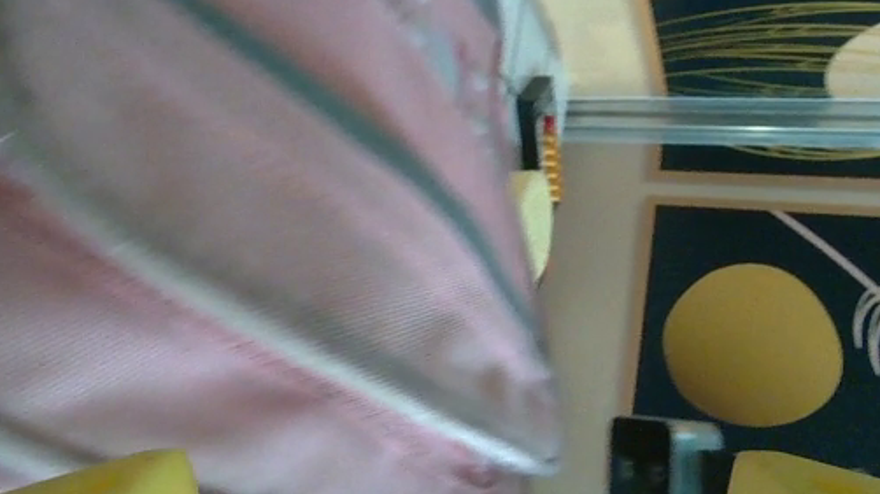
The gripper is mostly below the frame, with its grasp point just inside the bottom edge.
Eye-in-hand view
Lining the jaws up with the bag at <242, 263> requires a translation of 0.04m left and 0.01m up.
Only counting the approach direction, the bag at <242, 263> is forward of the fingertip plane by 0.05m.
